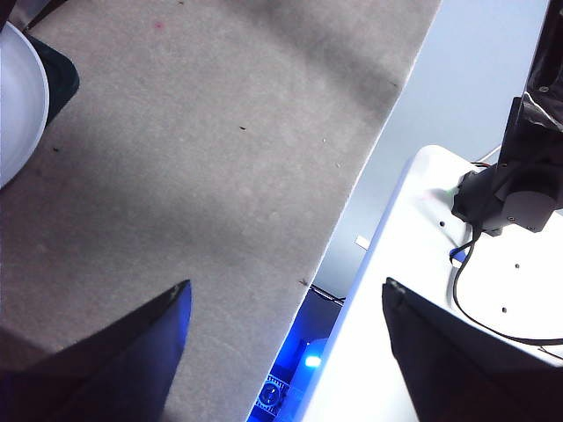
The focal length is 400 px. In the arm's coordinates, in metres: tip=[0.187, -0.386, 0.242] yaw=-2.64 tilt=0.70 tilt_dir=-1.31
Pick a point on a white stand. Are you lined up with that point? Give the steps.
White stand: at (456, 289)
Spot straight below the gripper: (236, 322)
Offset right in the picture ≈ 0.217 m
Offset up in the picture ≈ 0.033 m
Picture right, in the arm's axes = (cos(yaw), sin(yaw)) = (cos(-2.64), sin(-2.64)) = (-0.877, -0.481)
Picture up, in the arm's axes = (-sin(yaw), cos(yaw)) = (0.481, -0.877)
Move = offset right × picture right + offset up × picture up = 0.217 × (-0.877, -0.481) + 0.033 × (0.481, -0.877) = (-0.174, -0.133) m
Goal = tip + move = (0.187, -0.386) + (-0.174, -0.133) = (0.013, -0.519) m
Distance to move = √((-0.174)² + (-0.133)²) = 0.219 m
Lined up (within 0.02 m)? 0.219 ≥ 0.02, so no
